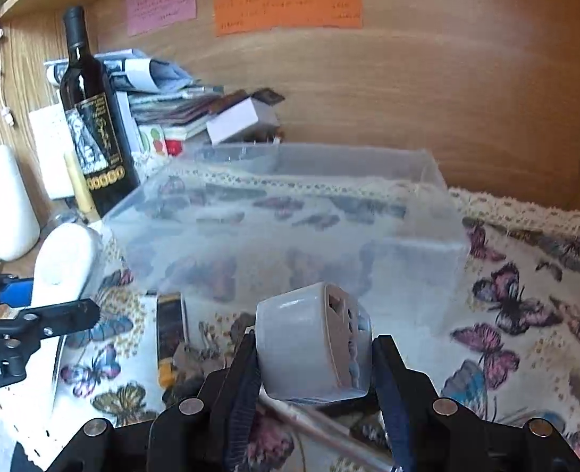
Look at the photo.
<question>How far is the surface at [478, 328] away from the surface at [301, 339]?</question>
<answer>I'd say 17.6 cm.</answer>
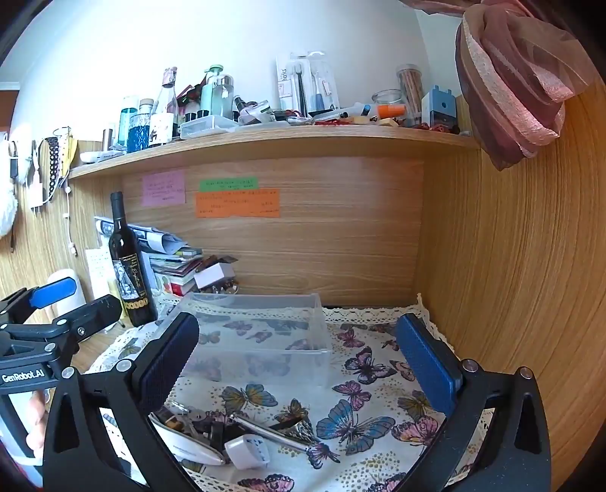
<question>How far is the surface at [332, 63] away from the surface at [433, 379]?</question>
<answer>I'd say 58.2 cm.</answer>
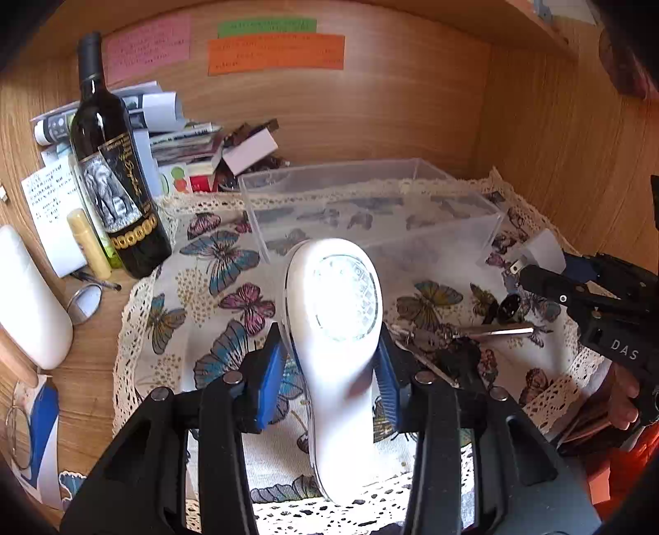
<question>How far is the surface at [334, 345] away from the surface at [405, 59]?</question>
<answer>I'd say 45.8 cm.</answer>
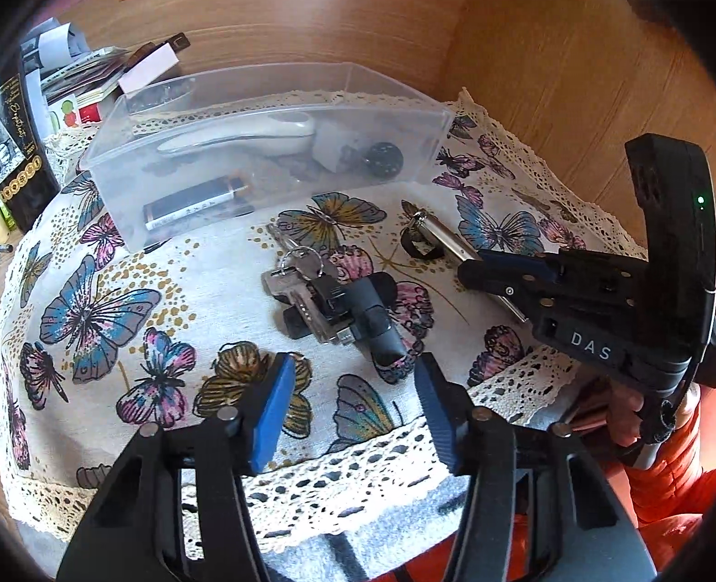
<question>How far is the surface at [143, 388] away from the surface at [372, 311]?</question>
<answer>I'd say 11.9 cm.</answer>
